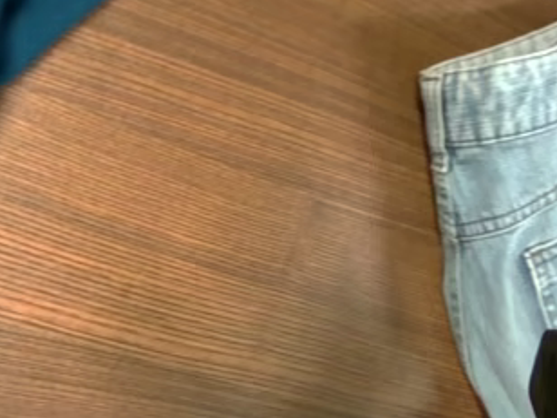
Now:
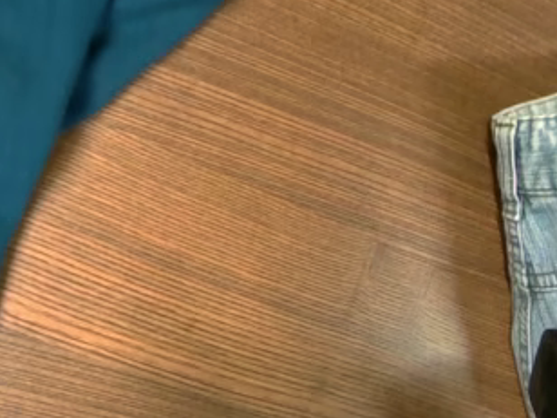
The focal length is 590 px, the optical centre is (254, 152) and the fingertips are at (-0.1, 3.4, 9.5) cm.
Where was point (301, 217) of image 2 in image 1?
[235, 178]
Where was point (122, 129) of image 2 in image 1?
[45, 93]
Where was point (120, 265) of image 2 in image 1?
[49, 232]
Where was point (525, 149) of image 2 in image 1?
[450, 101]
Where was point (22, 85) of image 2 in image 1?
out of view
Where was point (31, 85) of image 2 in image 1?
out of view
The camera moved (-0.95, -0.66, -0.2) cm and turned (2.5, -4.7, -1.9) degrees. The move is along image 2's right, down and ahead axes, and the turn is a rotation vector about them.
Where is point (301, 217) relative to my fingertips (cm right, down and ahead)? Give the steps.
In image 1: (235, 178)
Lens distortion: small
Without the rotation = (235, 178) rotated by (-2.5, 4.7, 1.9) degrees = (282, 204)
Shift in x = 282 - 301 = -19 px
Pixels from centre = 282 - 254 = 28 px
Depth = (focal length · move right - pixels from centre · move ahead) / shift = (590 · (-0.95) - 28 · (-0.2)) / (-19) = (-560.5 - (-5.6)) / (-19) = -554.9 / (-19) = 29.2 cm
Right of the camera = (x - centre x) · depth / focal length = (301 - 254) · 29.2 / 590 = 2.3 cm
Down from the camera = (y - centre y) · depth / focal length = (217 - 152) · 29.2 / 590 = 3.2 cm
Offset = (right, down, depth) - fingertips = (2.3, 3.2, 29.2) - (-0.1, 3.4, 9.5) = (2.4, -0.2, 19.7) cm
Is that point where the fingertips would close? no
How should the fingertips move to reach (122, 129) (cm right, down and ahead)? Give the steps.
In image 1: (45, 93)
Lens distortion: small
Without the rotation = (45, 93) rotated by (-2.5, 4.7, 1.9) degrees = (100, 114)
Shift in x = 100 - 122 = -22 px
Pixels from centre = 100 - 254 = -154 px
Depth = (focal length · move right - pixels from centre · move ahead) / shift = (590 · (-0.95) - (-154) · (-0.2)) / (-22) = (-560.5 - 30.8) / (-22) = -591.3 / (-22) = 26.9 cm
Right of the camera = (x - centre x) · depth / focal length = (122 - 254) · 26.9 / 590 = -6.0 cm
Down from the camera = (y - centre y) · depth / focal length = (129 - 152) · 26.9 / 590 = -1.0 cm
Offset = (right, down, depth) - fingertips = (-6.0, -1.0, 26.9) - (-0.1, 3.4, 9.5) = (-5.9, -4.4, 17.4) cm
Is that point where the fingertips would close? no
